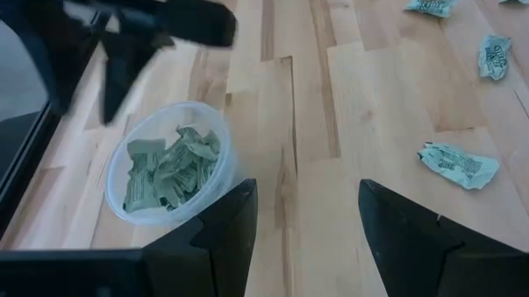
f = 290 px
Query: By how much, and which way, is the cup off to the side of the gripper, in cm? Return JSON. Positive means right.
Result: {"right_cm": -10.3}
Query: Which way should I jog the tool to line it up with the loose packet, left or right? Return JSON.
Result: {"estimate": "right"}
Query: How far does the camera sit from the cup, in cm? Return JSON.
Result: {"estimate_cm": 22.9}
